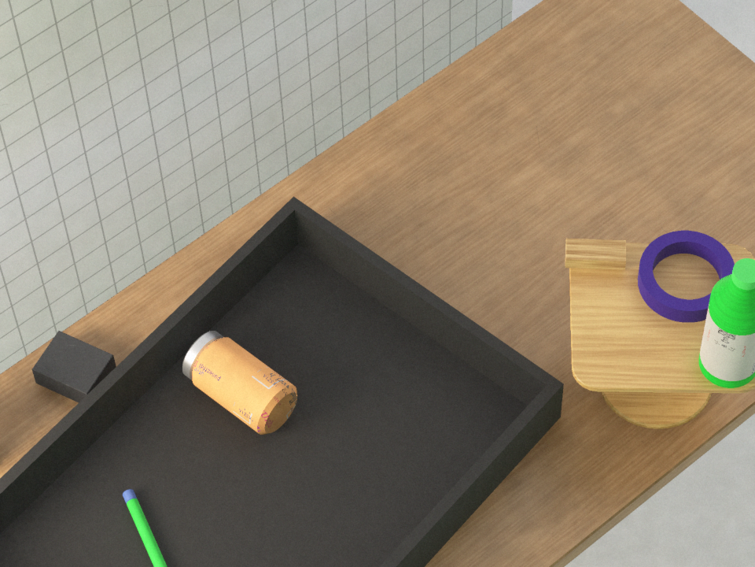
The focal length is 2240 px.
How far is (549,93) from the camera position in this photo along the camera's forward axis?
280.1cm

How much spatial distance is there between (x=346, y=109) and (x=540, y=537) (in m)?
0.89

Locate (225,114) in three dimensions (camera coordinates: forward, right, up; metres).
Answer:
(2.951, -0.200, 0.222)

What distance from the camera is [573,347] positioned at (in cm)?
243.7

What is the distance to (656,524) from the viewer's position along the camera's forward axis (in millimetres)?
3453

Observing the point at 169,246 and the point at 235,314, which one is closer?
the point at 235,314

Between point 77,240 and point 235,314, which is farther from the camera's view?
point 77,240

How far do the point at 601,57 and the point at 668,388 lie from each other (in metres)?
0.58

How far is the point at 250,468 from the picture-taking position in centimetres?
252.1

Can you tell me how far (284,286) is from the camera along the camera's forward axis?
2.65m

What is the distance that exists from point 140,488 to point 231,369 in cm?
16.7

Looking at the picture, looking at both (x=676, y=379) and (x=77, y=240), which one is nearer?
(x=676, y=379)

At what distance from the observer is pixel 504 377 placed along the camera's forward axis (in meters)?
2.55

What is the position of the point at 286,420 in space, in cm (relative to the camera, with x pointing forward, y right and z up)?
(254.6, -10.3, -15.5)

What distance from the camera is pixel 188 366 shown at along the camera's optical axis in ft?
8.33

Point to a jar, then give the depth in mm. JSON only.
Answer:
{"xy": [240, 382], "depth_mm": 2507}

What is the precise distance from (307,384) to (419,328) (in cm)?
14.8

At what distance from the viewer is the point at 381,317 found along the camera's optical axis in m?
2.62
